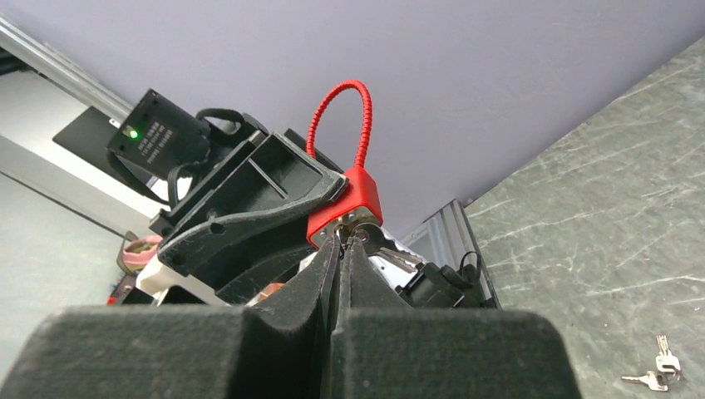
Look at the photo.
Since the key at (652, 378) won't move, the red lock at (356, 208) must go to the right in the image to meet it.
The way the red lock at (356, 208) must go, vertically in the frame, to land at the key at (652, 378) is down.
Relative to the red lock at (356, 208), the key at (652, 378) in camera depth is farther.
